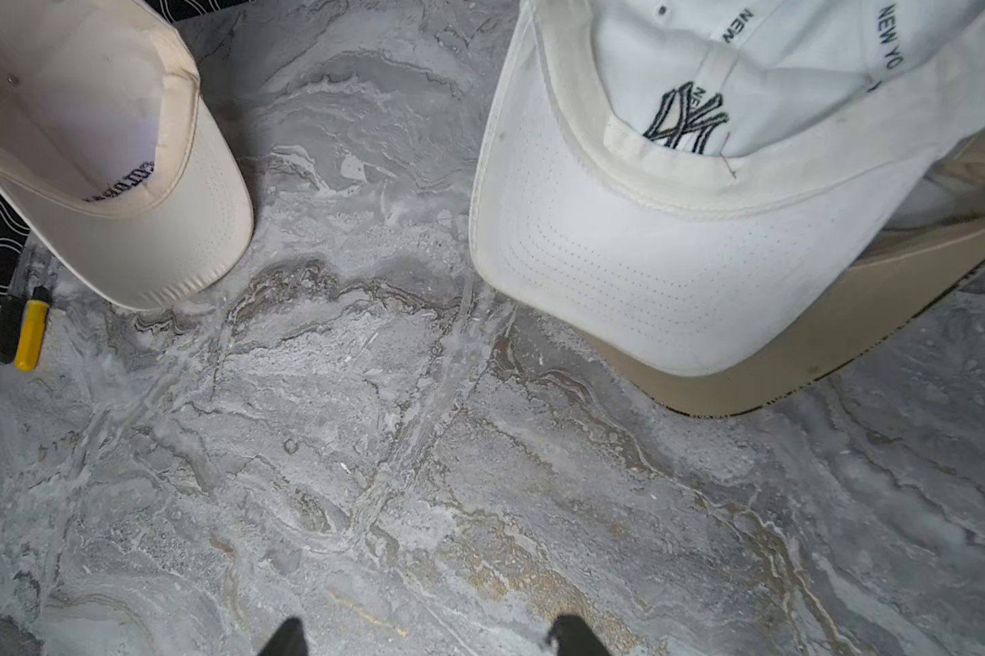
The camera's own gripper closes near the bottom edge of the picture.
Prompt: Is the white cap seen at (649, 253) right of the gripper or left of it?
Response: right

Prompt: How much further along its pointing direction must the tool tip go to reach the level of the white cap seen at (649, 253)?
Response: about 0.191m

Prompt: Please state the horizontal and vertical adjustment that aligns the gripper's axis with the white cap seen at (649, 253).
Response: right: 0.115m / up: 0.036m

